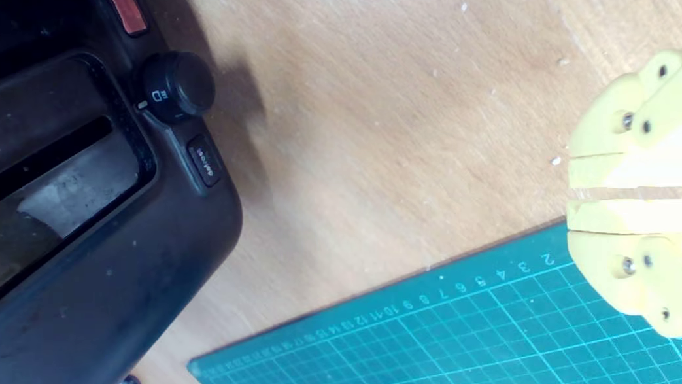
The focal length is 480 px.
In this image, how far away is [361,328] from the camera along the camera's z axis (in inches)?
15.66

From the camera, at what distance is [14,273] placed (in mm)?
194

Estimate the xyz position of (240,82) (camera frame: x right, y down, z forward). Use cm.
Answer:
(-6.7, -7.3, 32.4)

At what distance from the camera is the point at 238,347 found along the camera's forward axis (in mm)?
475

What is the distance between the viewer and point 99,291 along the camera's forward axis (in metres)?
0.224

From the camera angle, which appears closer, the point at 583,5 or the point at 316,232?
the point at 583,5

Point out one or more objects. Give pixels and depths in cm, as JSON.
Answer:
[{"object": "dial", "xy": [177, 87], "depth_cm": 25.7}]

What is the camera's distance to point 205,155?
29.5 cm

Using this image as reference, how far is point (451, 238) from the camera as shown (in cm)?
32.7

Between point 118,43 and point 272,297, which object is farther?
point 272,297

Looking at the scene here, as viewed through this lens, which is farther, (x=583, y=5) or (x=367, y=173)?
(x=367, y=173)

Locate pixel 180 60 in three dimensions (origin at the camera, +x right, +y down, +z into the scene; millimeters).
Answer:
(-87, -71, 261)

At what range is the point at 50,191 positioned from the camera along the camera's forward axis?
0.212 metres

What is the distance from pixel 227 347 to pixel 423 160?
0.299 m

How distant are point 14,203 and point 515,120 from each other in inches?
9.77

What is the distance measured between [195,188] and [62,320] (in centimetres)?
10.5

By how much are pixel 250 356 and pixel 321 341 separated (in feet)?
0.301

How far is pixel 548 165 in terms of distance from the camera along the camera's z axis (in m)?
0.282
